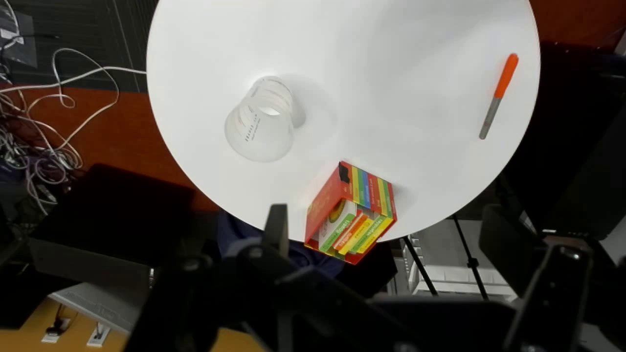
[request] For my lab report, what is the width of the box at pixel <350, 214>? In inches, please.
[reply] 5.6
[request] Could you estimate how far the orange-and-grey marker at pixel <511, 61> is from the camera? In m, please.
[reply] 0.504
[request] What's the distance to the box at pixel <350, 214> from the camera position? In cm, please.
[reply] 55.4
